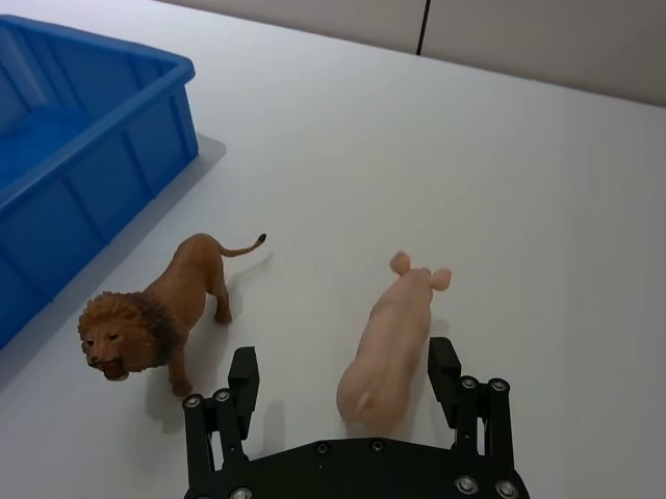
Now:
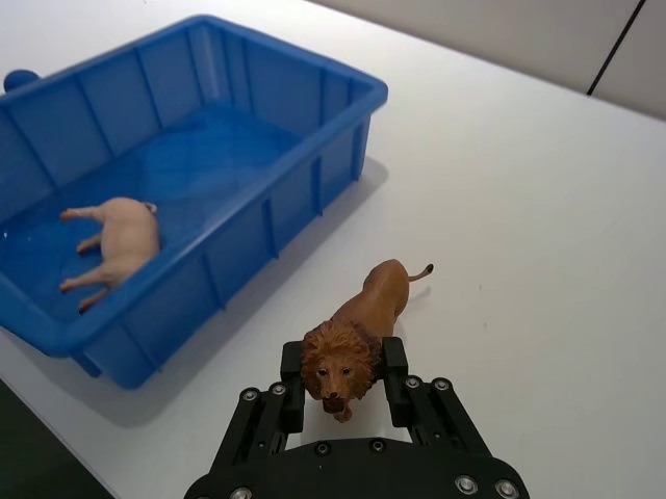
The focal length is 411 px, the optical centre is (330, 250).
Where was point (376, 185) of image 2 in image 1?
[213, 162]
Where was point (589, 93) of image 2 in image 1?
[418, 53]
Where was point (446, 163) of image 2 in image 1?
[284, 132]
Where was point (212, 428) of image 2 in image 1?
[40, 417]
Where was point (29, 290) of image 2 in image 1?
out of view
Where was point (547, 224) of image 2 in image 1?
[378, 170]
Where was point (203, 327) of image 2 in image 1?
[30, 324]
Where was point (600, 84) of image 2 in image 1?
[424, 45]
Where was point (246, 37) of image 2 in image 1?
[47, 33]
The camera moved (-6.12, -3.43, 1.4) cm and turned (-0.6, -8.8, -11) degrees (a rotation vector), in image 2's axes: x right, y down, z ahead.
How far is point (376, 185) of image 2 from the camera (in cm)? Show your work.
In image 1: (213, 162)
Lens distortion: small
Without the rotation = (213, 162) rotated by (0.6, 8.8, 11) degrees = (297, 146)
Disparity in x = 297 - 376 = -79 px
Pixels from centre = 297 - 330 = -33 px
Depth = (focal length * move right - pixels from centre * move ahead) / disparity = (411 * (-6.12) - (-33) * 1.4) / (-79) = (-2515.32 - (-46.2)) / (-79) = -2469.12 / (-79) = 31.3 cm
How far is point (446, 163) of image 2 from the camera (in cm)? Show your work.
In image 1: (284, 132)
Lens distortion: small
Without the rotation = (284, 132) rotated by (0.6, 8.8, 11) degrees = (371, 127)
Disparity in x = 371 - 446 = -75 px
Pixels from centre = 371 - 330 = 41 px
Depth = (focal length * move right - pixels from centre * move ahead) / disparity = (411 * (-6.12) - 41 * 1.4) / (-75) = (-2515.32 - 57.4) / (-75) = -2572.72 / (-75) = 34.3 cm
